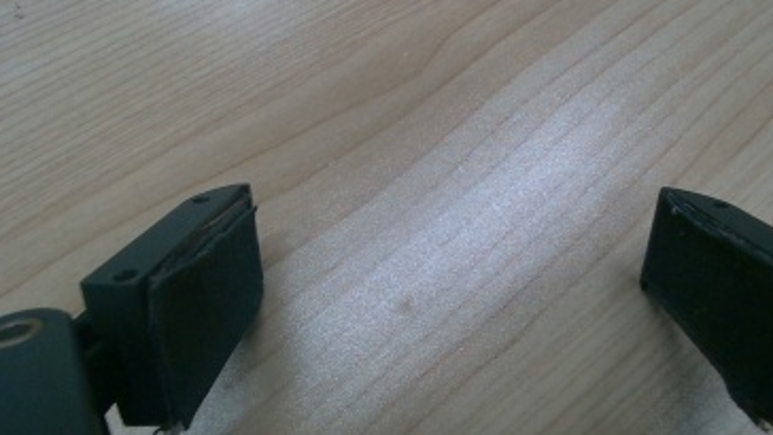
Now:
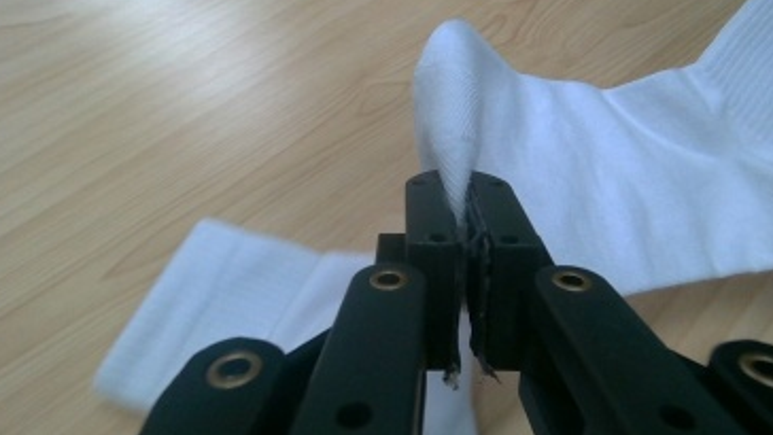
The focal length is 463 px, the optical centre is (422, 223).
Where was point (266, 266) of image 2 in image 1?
out of view
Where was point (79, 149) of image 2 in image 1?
out of view
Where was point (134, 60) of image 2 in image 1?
out of view
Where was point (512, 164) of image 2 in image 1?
out of view
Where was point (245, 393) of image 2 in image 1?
on the gripper
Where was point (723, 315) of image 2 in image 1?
out of view
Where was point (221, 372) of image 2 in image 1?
on the gripper
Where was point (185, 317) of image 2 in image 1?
out of view
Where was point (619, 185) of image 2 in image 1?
out of view
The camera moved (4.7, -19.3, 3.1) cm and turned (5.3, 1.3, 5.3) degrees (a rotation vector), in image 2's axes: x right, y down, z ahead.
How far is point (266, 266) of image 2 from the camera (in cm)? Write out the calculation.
Same point in image 1: out of view, so can't triangulate
Depth by eye: about 17.7 cm
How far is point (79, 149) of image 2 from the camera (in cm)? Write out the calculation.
Same point in image 1: out of view, so can't triangulate
Depth by eye: about 20.9 cm
